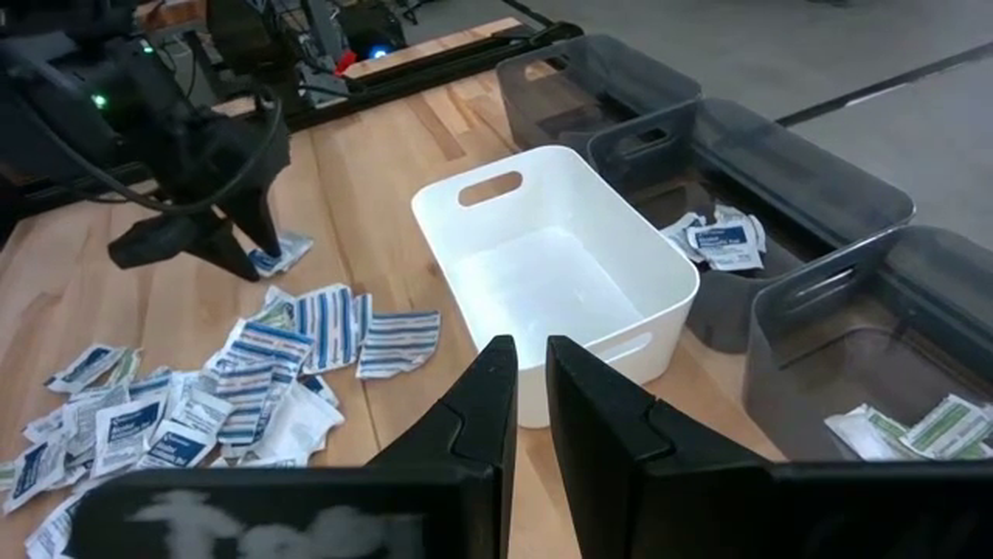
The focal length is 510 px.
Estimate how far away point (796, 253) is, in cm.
39.3
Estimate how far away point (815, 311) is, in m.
0.32
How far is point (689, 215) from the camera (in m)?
0.43
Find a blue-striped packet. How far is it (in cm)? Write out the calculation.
Location: (401, 339)
Opposite edges: (364, 347), (437, 344)
Span in pixels = √((437 − 364)² + (347 − 344)²) = 73 px
Physical span ≈ 5.7 cm
Depth = focal length × physical span / span in pixels = 510 × 5.7 / 73 = 39.8 cm
